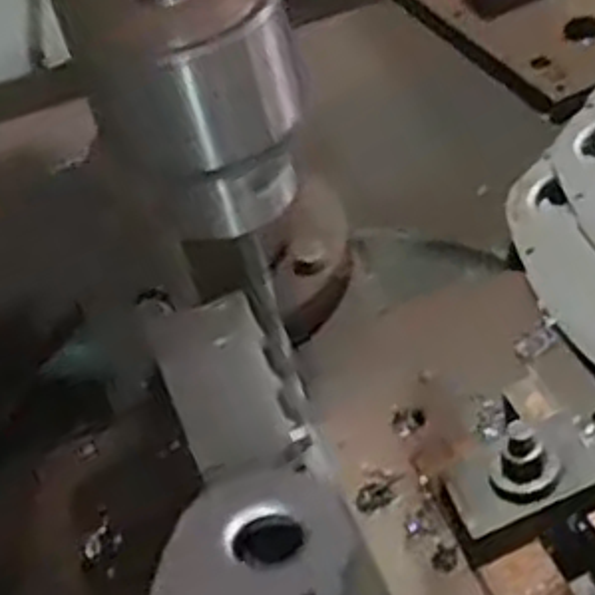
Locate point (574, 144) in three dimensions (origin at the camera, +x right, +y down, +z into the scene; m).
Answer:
(0.154, -0.085, 0.622)

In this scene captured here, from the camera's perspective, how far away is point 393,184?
86.5 cm

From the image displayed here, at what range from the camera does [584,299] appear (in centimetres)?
56.0

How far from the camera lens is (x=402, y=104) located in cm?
88.6

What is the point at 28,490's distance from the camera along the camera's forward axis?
568 millimetres

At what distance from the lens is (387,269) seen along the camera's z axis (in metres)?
0.63

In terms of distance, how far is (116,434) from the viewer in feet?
1.90

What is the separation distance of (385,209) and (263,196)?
55.1 cm

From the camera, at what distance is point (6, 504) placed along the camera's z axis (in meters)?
0.56

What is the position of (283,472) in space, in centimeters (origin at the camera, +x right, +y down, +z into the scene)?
(-0.4, 5.6, 38.6)

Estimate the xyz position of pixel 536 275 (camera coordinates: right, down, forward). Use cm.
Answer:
(12.4, -1.1, 58.8)

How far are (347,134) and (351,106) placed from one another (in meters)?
0.02

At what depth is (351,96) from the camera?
0.92m

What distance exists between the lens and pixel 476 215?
0.80 m

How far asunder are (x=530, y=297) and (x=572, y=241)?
0.124ft
